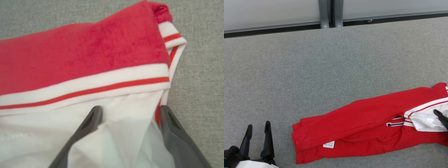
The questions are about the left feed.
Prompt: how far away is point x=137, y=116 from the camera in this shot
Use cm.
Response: 8.8 cm

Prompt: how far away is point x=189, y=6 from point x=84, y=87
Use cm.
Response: 10.2 cm

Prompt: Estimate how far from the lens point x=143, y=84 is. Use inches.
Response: 3.6 in

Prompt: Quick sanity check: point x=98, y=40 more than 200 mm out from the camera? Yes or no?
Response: No

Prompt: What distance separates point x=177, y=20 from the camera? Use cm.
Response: 10.5 cm

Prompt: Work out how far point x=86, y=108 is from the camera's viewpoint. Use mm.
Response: 102 mm

